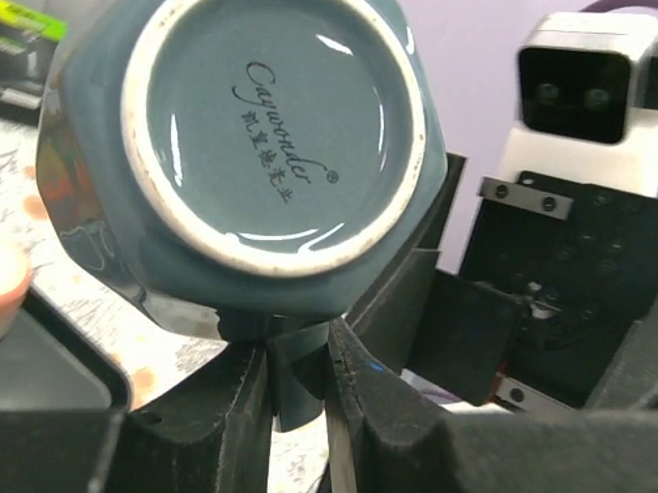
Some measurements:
depth at the spot at pixel 308,111: 3.4 inches
farther from viewpoint the spot at pixel 243,243 vs the spot at pixel 133,376: the spot at pixel 133,376
Euclidean the spot at pixel 243,217–the spot at pixel 133,376: 20.5 inches
nearer the camera, the spot at pixel 178,356 or the spot at pixel 360,17: the spot at pixel 360,17
distance from the spot at pixel 89,325 to the spot at pixel 178,356: 4.2 inches
